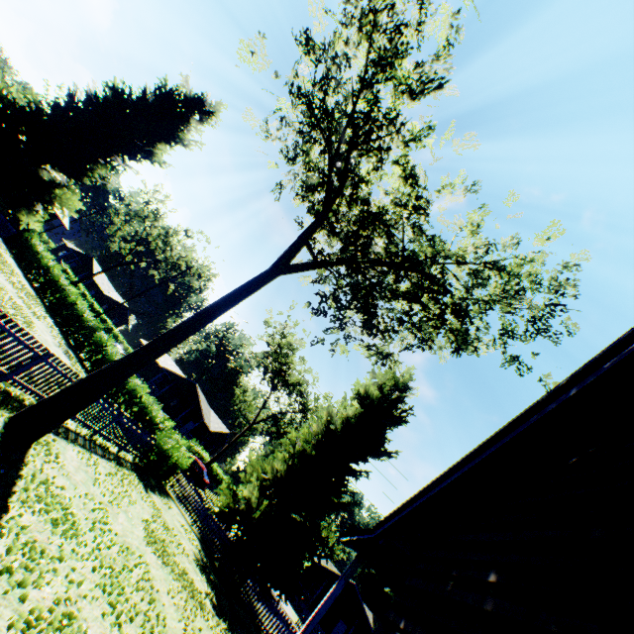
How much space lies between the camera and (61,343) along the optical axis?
753 inches

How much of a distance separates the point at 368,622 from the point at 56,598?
44.7 metres

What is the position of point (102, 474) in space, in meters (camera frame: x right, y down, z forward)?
(-7.31, 5.35, 10.80)

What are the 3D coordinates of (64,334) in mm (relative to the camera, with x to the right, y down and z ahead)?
(-18044, 1241, 22688)

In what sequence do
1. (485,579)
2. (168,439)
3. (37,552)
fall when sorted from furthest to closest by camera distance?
(168,439) > (37,552) > (485,579)

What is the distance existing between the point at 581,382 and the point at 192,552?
17112 mm

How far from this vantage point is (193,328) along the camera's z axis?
9.73 metres

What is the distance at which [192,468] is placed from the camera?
29.8 meters

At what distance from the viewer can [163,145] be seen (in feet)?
88.1

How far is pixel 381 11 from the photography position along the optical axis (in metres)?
11.8

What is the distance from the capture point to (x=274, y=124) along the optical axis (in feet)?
49.2

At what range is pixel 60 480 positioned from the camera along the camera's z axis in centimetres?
792

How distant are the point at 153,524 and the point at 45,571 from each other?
767cm

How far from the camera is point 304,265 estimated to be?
40.0 feet

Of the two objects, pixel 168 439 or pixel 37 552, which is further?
pixel 168 439

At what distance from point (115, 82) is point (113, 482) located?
29.1 metres

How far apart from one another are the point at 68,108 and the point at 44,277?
13053 mm

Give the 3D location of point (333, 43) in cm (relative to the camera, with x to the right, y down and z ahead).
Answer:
(74, -1232, 1426)

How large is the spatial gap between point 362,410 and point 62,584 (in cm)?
1556

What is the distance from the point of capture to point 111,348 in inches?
912

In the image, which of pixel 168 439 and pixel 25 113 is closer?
pixel 168 439

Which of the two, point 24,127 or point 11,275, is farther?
point 24,127

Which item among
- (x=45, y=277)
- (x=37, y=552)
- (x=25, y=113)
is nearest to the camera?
(x=37, y=552)
